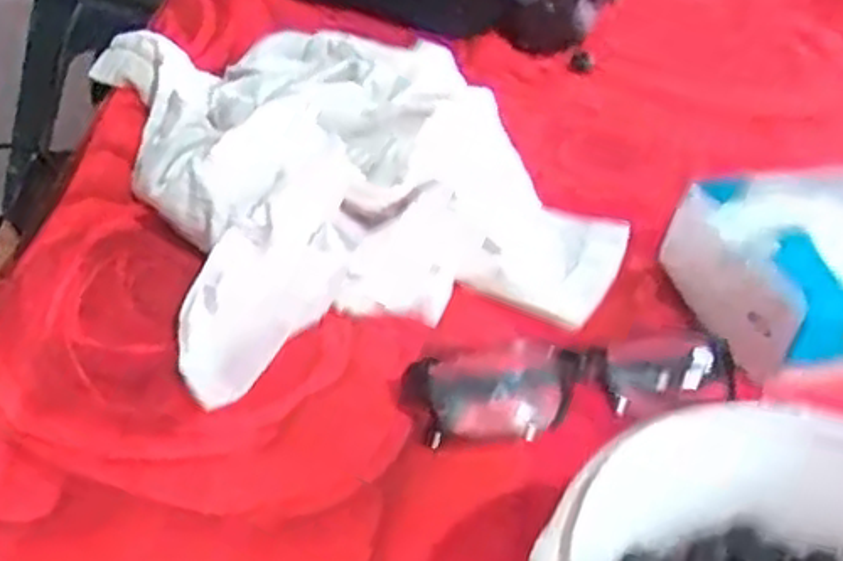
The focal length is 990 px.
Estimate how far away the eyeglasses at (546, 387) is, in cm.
40.6
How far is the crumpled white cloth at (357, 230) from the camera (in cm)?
50.5
